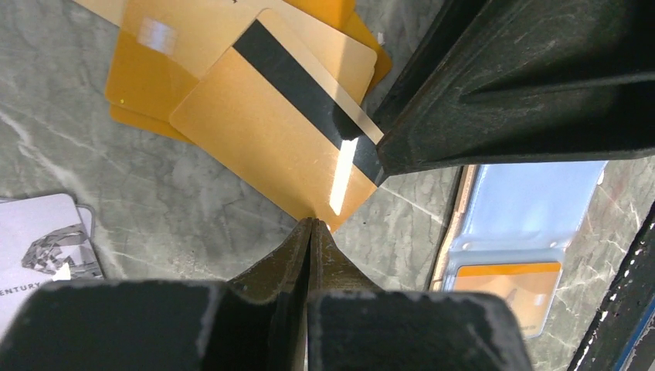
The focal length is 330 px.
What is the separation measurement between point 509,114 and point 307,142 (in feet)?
0.24

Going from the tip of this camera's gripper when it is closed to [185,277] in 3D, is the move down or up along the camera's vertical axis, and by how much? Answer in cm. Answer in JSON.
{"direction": "down", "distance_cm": 2.1}

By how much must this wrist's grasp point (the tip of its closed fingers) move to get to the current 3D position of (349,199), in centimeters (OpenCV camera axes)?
(1.6, -1.2, 0.2)

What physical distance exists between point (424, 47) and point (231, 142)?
0.08m

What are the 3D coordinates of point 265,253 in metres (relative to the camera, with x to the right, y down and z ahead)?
(-0.028, 0.030, 0.151)

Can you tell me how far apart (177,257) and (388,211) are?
99 millimetres

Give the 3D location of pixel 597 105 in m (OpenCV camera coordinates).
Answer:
(0.082, -0.025, 0.100)

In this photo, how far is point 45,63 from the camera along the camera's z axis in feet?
0.34

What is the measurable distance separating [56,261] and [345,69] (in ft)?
0.43

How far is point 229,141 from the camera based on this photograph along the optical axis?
0.13 metres

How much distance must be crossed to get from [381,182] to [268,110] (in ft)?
0.20

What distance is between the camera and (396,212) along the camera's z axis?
6.63 inches

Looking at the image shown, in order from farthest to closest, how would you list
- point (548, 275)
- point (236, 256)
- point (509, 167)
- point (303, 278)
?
point (548, 275) → point (509, 167) → point (236, 256) → point (303, 278)

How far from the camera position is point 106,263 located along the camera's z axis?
0.426 ft

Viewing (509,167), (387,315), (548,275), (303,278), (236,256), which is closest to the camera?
(387,315)

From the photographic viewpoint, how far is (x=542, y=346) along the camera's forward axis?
0.26m

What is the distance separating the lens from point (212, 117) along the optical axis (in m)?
0.12

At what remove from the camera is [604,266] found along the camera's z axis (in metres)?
0.25

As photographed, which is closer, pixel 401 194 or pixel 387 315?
pixel 387 315

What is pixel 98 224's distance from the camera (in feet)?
0.41

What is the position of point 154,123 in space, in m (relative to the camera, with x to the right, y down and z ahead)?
(-0.061, -0.023, 0.119)

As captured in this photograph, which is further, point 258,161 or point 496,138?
point 258,161

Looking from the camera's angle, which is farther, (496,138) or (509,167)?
(509,167)

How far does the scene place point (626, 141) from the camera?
3.73 inches

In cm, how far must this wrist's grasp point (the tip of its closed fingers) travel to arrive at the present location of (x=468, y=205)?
8.5

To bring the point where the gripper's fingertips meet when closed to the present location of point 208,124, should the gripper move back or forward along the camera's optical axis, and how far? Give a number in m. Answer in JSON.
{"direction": "back", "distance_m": 0.026}
